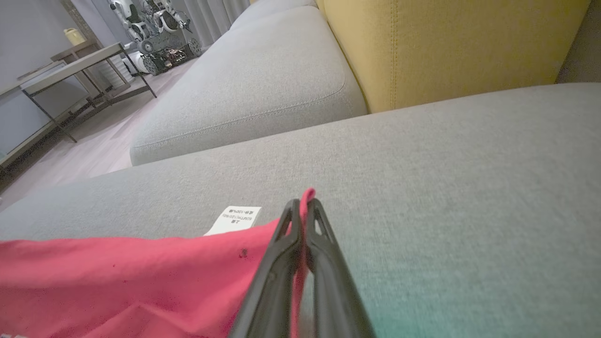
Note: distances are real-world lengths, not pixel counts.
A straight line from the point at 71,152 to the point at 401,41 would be 2276 millimeters long.
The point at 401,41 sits 337 millimeters from the camera.
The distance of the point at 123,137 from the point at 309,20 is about 1462 millimeters.
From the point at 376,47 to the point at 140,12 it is 3719 millimeters.
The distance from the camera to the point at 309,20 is 876 millimeters.
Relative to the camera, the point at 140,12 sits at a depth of 2744 millimeters.
